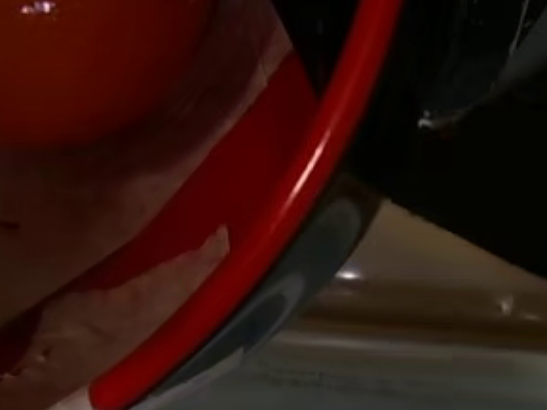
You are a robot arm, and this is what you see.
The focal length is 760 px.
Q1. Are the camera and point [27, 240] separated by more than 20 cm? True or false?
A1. false

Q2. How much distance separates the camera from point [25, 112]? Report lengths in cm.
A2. ~12.0 cm

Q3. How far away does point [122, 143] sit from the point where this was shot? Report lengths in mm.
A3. ~136 mm

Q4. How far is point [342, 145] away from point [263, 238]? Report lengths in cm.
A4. ~1.0 cm

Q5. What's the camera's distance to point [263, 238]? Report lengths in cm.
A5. ~6.2 cm

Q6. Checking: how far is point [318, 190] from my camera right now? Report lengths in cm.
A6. ~6.1 cm

